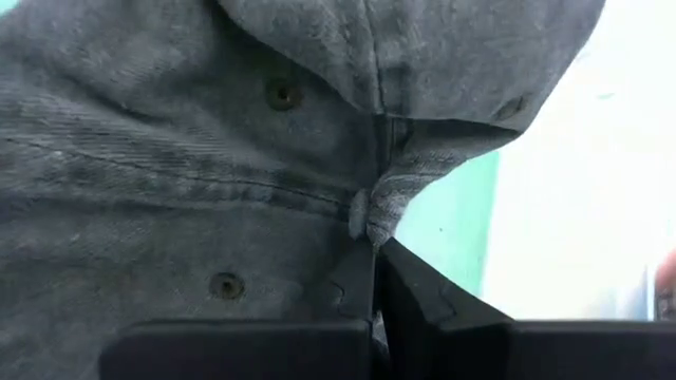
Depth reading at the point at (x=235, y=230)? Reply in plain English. 11.6 centimeters or so.
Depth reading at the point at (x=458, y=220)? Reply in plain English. 16.5 centimeters or so.
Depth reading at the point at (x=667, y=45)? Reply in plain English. 22.4 centimeters or so.
